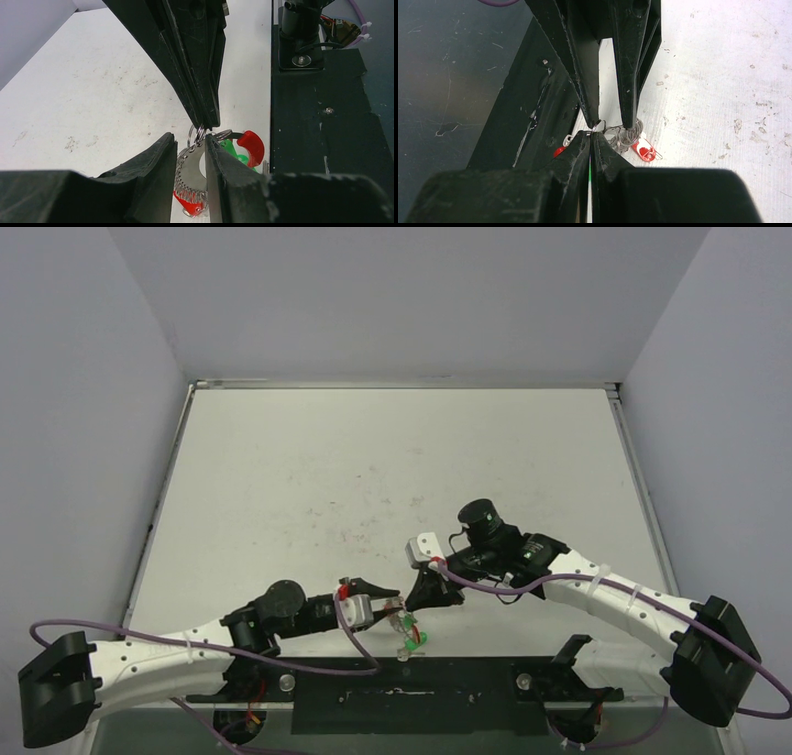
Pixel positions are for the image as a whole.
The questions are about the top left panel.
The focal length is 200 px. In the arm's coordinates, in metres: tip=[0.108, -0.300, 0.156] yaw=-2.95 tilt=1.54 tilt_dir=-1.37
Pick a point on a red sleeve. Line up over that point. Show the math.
Red sleeve: pixel (251, 146)
Spot straight below the gripper: (192, 143)
Gap right in the picture ≈ 0.046 m
Gap up in the picture ≈ 0.013 m
Picture right, in the arm's axes = (cos(yaw), sin(yaw)) = (cos(-2.95), sin(-2.95)) = (-0.982, -0.190)
Picture up, in the arm's axes = (-sin(yaw), cos(yaw)) = (0.190, -0.982)
Move = gap right × picture right + gap up × picture up = 0.046 × (-0.982, -0.190) + 0.013 × (0.190, -0.982) = (-0.043, -0.022) m
New position = tip + move = (0.108, -0.300) + (-0.043, -0.022) = (0.065, -0.322) m
Distance to move = √((-0.043)² + (-0.022)²) = 0.048 m
Lined up to begin with (within 0.02 m)? 0.048 ≥ 0.02, so no
